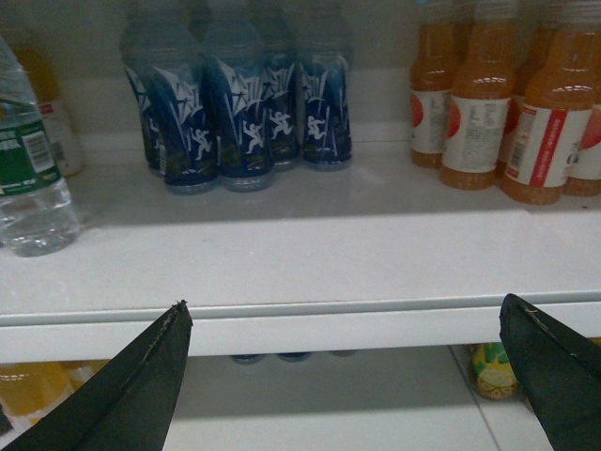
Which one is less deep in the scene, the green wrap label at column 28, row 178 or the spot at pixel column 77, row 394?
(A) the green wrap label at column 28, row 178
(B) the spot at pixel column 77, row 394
(B) the spot at pixel column 77, row 394

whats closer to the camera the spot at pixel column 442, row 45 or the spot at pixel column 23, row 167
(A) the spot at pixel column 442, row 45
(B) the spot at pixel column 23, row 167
(B) the spot at pixel column 23, row 167

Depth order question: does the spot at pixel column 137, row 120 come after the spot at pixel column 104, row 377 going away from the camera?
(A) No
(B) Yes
(B) Yes

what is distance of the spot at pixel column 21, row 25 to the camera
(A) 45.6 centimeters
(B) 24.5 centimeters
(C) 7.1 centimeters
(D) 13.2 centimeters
(A) 45.6 centimeters

